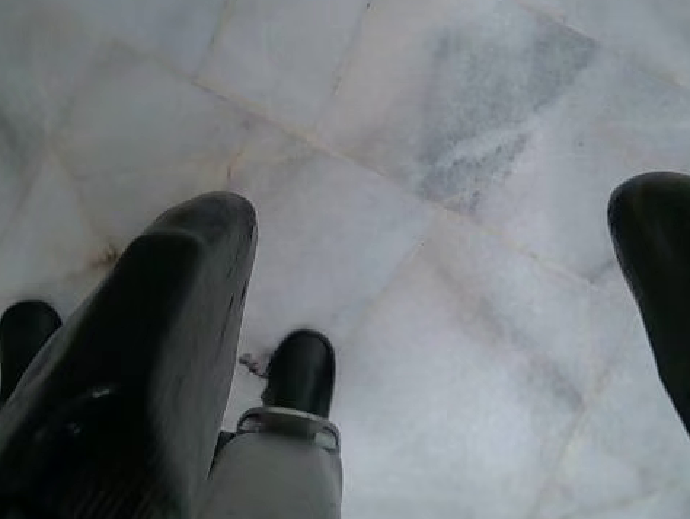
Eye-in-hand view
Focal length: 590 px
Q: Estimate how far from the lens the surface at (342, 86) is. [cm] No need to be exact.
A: 64 cm
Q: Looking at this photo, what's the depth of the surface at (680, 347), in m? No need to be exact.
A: 0.08 m
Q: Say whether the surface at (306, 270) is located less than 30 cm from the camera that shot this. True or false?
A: false
